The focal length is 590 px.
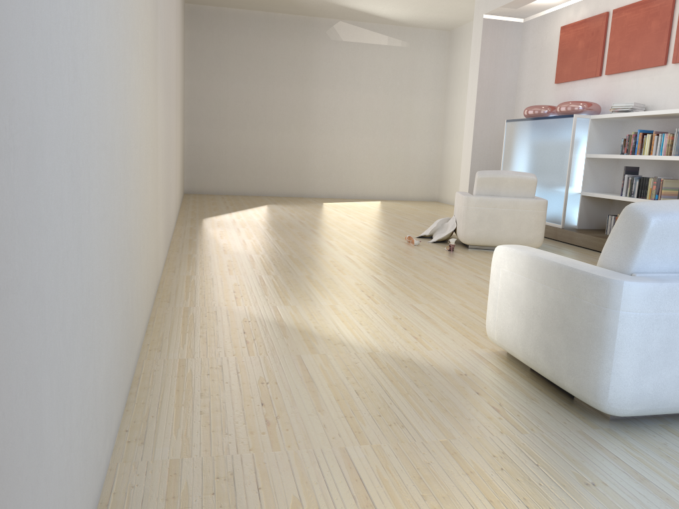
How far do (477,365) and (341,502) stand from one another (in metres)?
1.33

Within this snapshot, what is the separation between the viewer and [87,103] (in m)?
1.38

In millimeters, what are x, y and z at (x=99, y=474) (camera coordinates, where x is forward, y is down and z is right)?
(1608, 601, -656)

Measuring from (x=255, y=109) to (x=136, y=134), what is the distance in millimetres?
9543

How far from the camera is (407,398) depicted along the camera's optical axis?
237 cm

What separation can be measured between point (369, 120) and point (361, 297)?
29.0 feet

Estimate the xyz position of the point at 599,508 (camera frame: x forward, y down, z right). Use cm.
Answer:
(168, 73, 74)

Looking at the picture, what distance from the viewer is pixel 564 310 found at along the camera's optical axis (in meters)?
2.34

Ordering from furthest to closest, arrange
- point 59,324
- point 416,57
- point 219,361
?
point 416,57, point 219,361, point 59,324

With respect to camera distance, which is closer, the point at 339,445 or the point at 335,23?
the point at 339,445

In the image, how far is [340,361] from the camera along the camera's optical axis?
2.76 meters

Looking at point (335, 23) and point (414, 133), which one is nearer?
point (335, 23)

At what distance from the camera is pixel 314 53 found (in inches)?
464

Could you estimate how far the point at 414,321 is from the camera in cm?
349

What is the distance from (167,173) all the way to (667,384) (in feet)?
13.6

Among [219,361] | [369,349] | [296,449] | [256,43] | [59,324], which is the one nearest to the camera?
[59,324]

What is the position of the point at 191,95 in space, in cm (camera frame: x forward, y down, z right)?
(1139, -309, -287)

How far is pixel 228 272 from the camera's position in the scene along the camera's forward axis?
4.57 m

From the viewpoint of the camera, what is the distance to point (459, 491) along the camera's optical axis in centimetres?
173

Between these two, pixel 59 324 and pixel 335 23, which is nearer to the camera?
pixel 59 324

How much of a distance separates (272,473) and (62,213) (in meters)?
1.03

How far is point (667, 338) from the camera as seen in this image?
2.12 metres

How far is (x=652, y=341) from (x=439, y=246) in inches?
173
